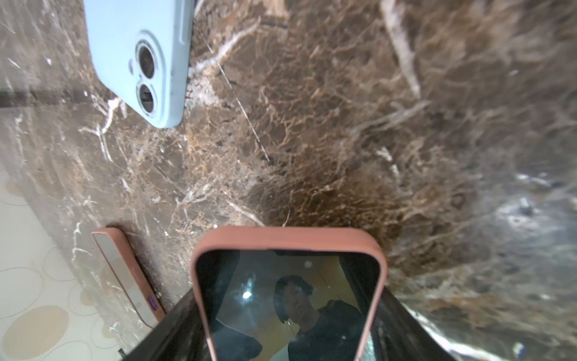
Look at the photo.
> The light-blue phone is the target. How far do I shift sideways and vertically to align?
Left 2.8 inches and up 4.1 inches
> What's the z-distance of the light-blue phone from the camera?
3.9 inches
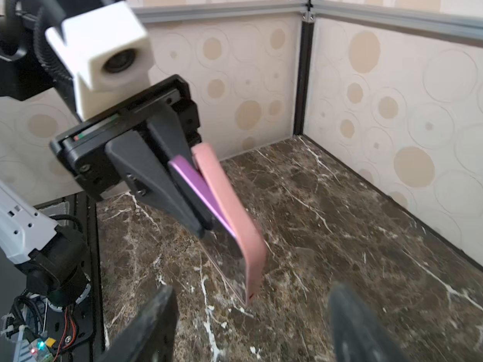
> What's the z-distance of the pink phone case at (249,238) from the camera?
4.7 inches
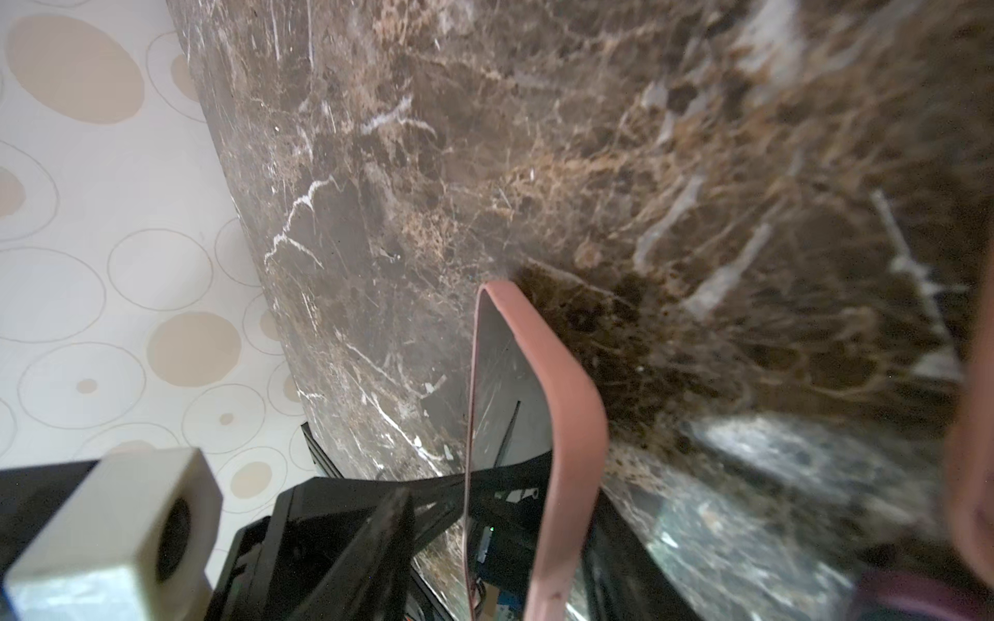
> What's the z-distance of the pink case at (564,518) from the camera?
2.8 inches
